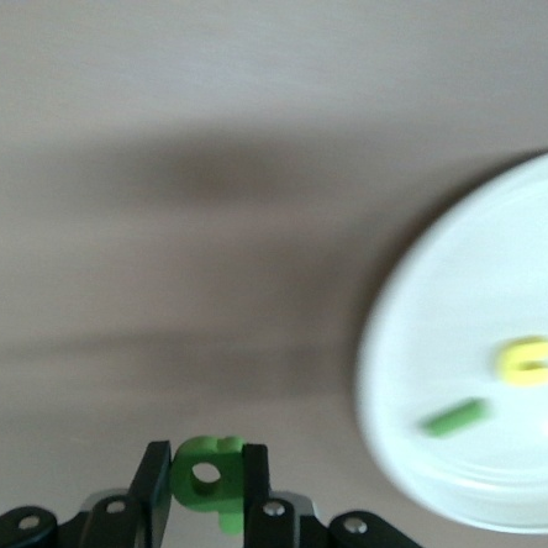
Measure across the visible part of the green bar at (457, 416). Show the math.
True size: about 3.4 cm
Edge pixels: (426, 431), (487, 404)
Size in pixels = sqrt((487 - 426)^2 + (431 - 404)^2) = 67 px
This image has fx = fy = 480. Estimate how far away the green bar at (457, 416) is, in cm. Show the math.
Depth = focal length * true size / size in pixels = 480 * 3.4 / 67 = 24.4 cm
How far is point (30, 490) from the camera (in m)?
0.273
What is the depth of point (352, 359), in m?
0.240
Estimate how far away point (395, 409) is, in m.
0.237
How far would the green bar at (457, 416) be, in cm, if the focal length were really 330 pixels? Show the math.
Depth = focal length * true size / size in pixels = 330 * 3.4 / 67 = 16.7 cm
